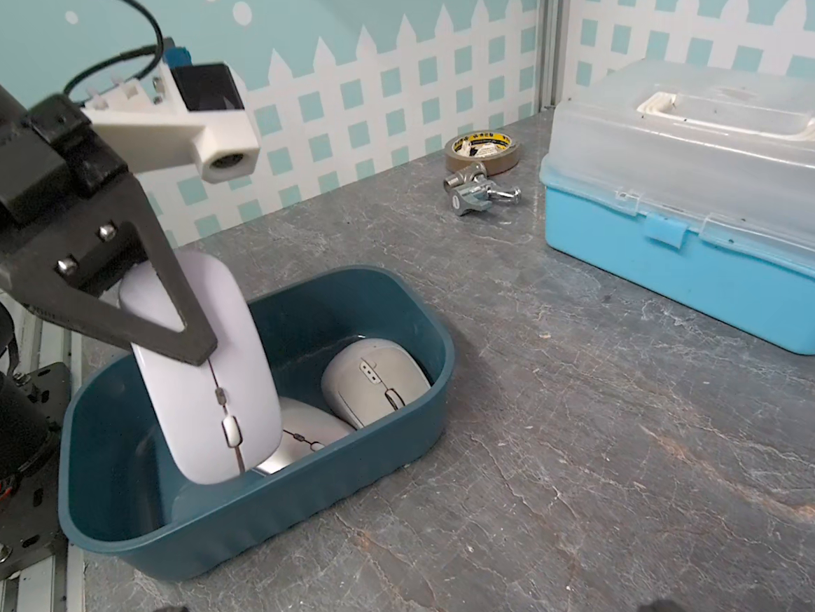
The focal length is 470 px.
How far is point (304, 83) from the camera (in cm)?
61.0
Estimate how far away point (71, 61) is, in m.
0.494
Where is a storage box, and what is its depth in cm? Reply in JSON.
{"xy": [757, 193], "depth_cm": 31.6}
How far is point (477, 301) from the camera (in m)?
0.441
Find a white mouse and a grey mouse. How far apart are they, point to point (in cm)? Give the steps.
White mouse: pixel (375, 378), depth ≈ 33.0 cm
Grey mouse: pixel (314, 427), depth ≈ 32.4 cm
Difference across the image ≈ 5.2 cm
Depth difference = 33.0 - 32.4 = 0.6 cm
Total distance = √(difference across the image² + depth difference²) = √(5.2² + 0.6²) = 5.2 cm
